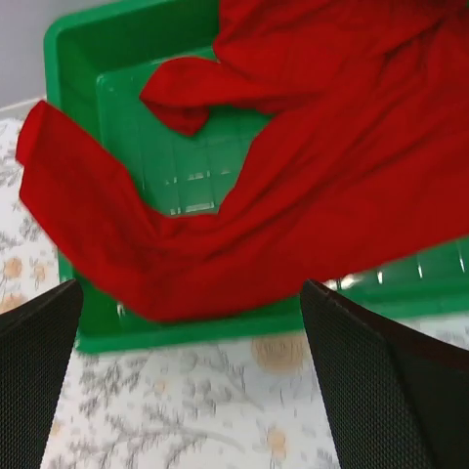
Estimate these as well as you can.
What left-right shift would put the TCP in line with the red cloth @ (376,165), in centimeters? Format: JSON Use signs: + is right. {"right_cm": 12.7}
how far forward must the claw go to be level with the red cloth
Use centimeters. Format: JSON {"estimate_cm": 12.8}
